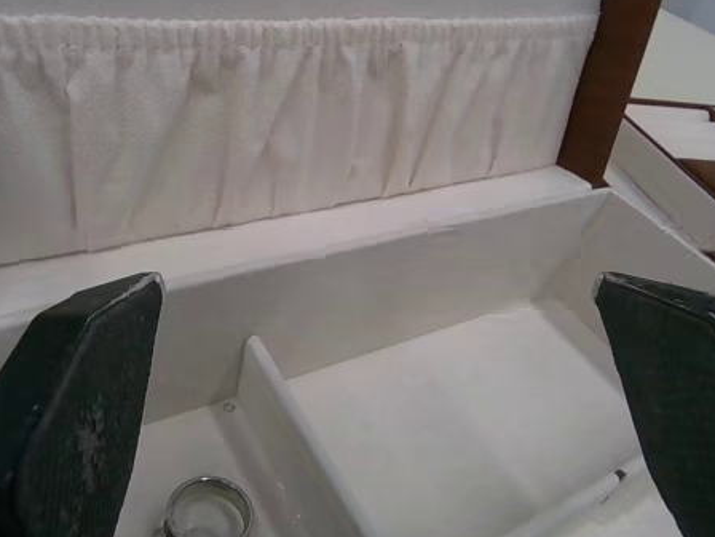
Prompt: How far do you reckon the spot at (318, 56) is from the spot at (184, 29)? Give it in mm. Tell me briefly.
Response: Going straight from the spot at (318, 56) to the spot at (184, 29) covers 39 millimetres.

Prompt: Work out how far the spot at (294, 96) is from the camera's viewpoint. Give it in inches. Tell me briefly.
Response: The spot at (294, 96) appears at a camera distance of 6.8 inches.

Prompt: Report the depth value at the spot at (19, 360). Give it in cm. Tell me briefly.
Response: The spot at (19, 360) lies at roughly 6.8 centimetres from the camera.

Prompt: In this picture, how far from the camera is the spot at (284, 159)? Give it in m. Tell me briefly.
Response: The z-distance from the camera to the spot at (284, 159) is 0.179 metres.

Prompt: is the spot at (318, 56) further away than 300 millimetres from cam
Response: No

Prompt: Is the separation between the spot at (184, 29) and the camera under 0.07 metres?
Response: No

